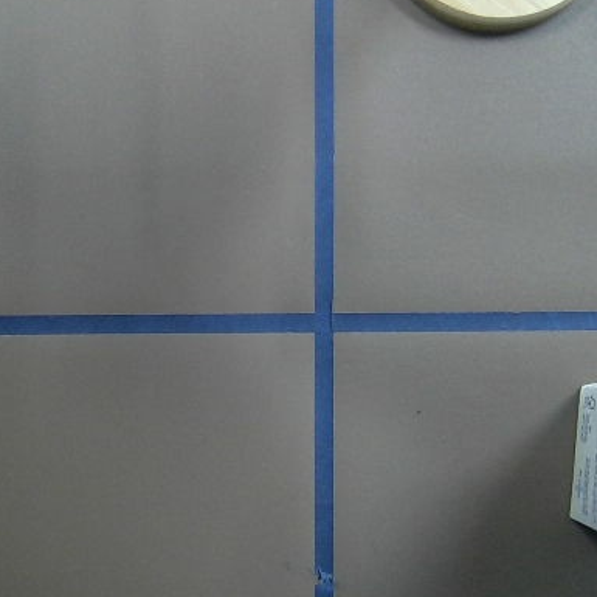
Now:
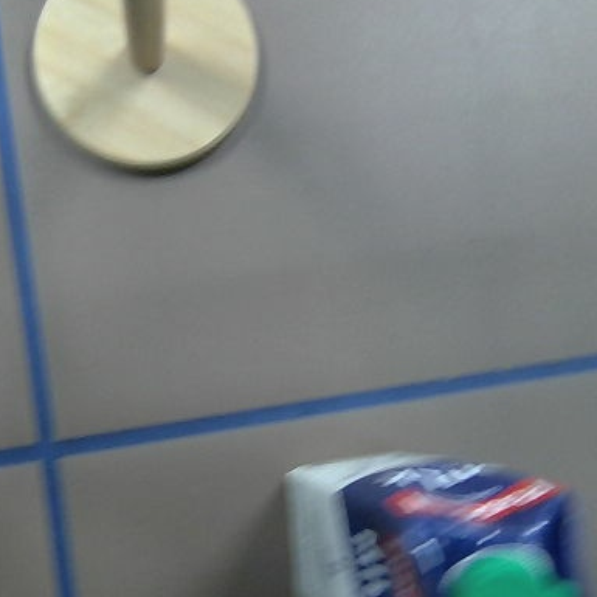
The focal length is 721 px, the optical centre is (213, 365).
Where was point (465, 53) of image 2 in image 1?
out of view
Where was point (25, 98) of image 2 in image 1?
out of view
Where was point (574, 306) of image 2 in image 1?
out of view
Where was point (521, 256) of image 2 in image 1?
out of view
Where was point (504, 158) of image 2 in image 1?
out of view
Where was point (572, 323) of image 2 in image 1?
out of view
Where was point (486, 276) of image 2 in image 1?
out of view
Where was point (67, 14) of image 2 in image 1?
out of view
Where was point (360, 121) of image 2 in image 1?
out of view
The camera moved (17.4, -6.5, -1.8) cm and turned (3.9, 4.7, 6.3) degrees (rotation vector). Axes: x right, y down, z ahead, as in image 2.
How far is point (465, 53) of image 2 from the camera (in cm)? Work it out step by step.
Match in image 1: out of view, so can't triangulate
Depth by eye ≈ 42.6 cm
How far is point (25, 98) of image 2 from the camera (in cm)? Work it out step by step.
Match in image 1: out of view, so can't triangulate
Depth by eye ≈ 40.2 cm
